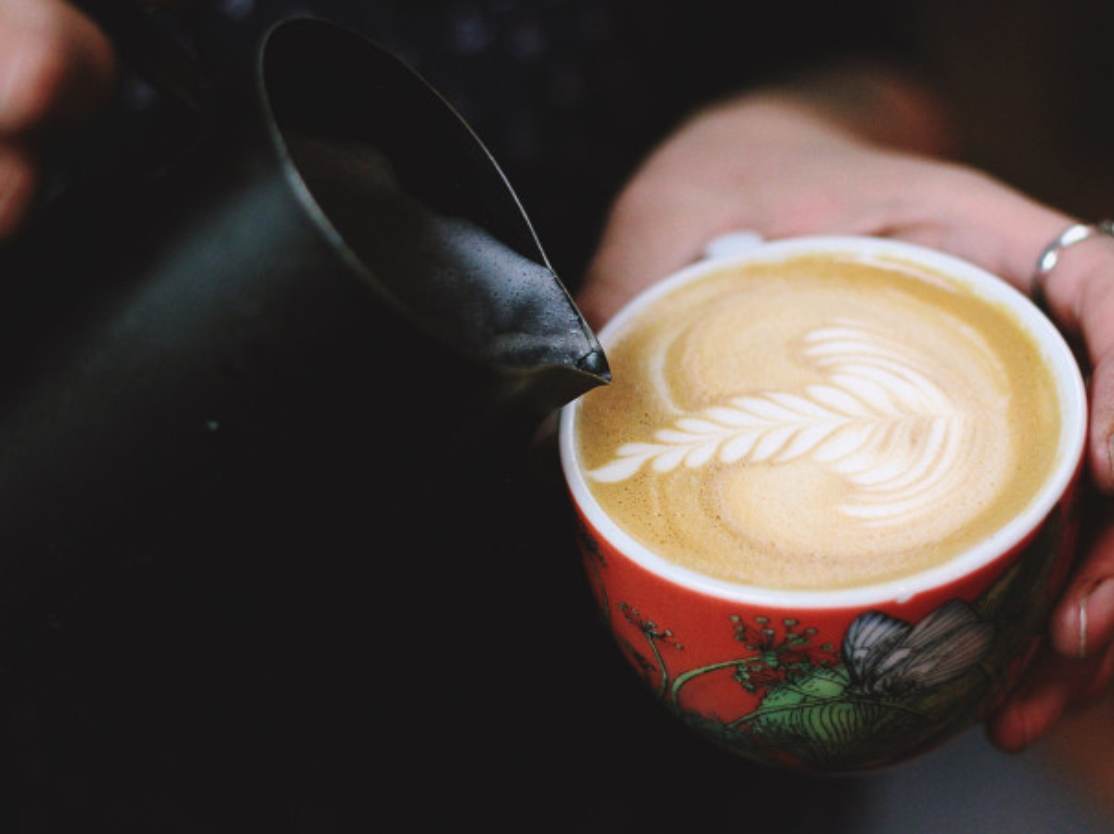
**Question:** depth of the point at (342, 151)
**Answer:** Approximately 23.1 cm.

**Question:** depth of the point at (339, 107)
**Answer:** Approximately 22.9 cm.

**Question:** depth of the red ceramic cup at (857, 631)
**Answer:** Approximately 22.7 cm.

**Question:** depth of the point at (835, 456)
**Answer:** Approximately 25.8 cm.

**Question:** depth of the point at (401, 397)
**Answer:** Approximately 19.8 cm.

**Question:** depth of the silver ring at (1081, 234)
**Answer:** Approximately 28.9 cm.

